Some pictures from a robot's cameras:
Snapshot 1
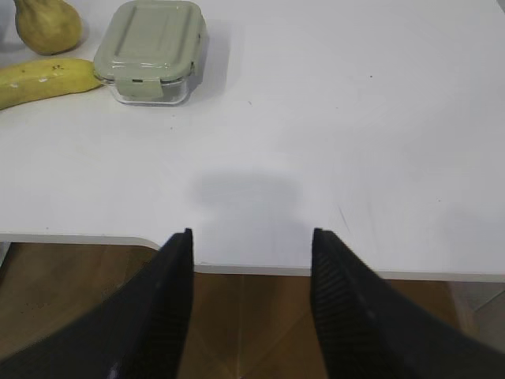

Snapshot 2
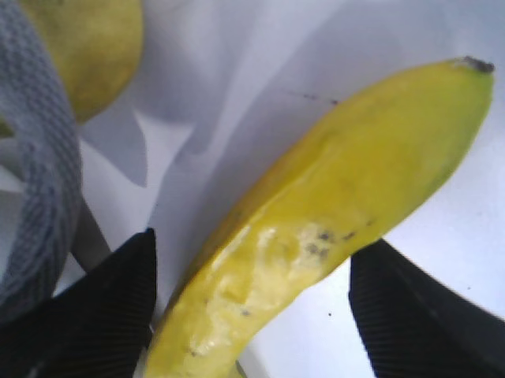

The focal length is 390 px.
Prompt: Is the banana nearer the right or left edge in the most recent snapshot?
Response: right

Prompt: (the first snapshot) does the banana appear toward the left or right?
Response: left

